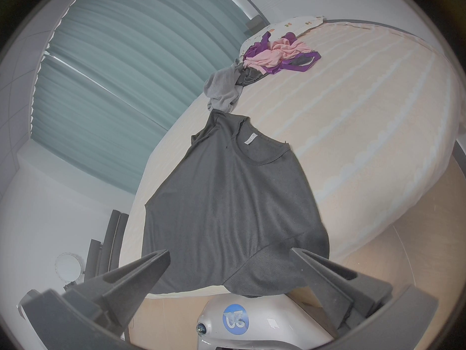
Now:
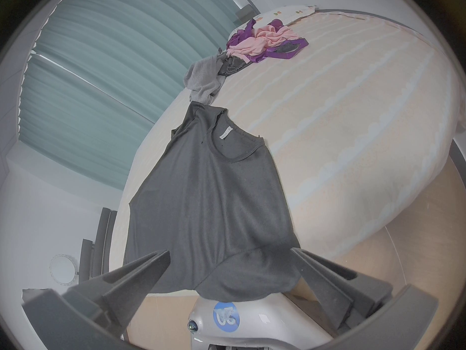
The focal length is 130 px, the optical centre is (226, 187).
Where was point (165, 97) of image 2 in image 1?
[178, 104]
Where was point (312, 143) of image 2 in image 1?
[332, 148]
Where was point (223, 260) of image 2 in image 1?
[257, 252]
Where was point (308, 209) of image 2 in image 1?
[332, 203]
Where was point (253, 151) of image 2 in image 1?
[280, 155]
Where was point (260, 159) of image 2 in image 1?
[288, 162]
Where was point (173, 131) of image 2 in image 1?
[193, 137]
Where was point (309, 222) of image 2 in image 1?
[334, 213]
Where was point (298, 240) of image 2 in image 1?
[325, 229]
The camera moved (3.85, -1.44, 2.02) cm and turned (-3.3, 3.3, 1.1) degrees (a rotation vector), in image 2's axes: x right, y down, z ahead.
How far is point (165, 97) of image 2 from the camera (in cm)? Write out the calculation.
Same point in image 1: (178, 104)
Lens distortion: too large to triangulate
Depth ≈ 128.5 cm
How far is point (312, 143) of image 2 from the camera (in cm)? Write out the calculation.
Same point in image 1: (332, 148)
Lens distortion: too large to triangulate
Depth ≈ 14.0 cm
